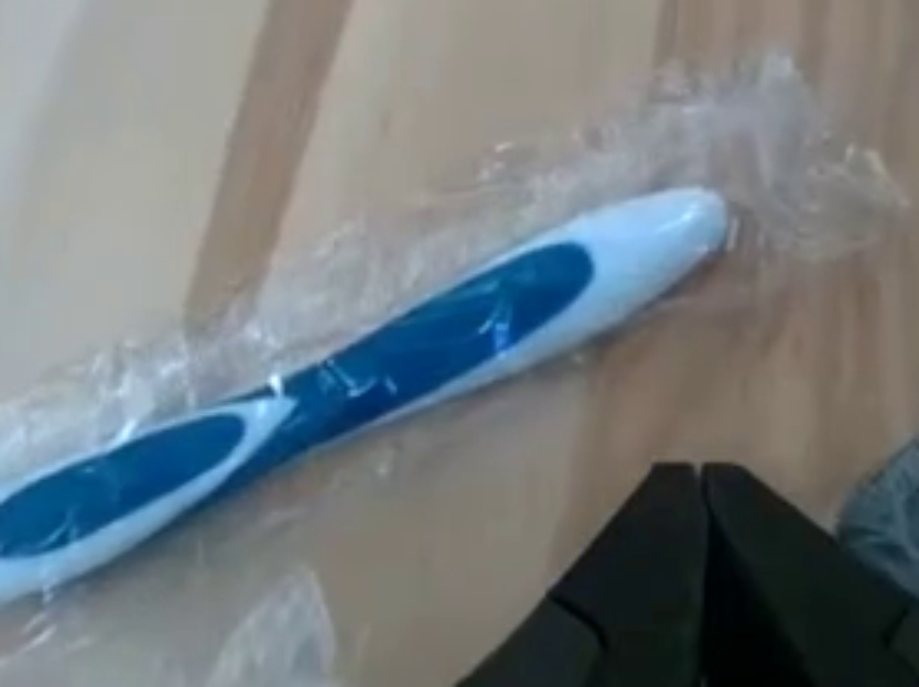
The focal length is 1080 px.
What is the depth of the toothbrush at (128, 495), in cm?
11.4
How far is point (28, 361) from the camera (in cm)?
13.1
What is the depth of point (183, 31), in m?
0.147
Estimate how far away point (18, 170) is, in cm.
14.4
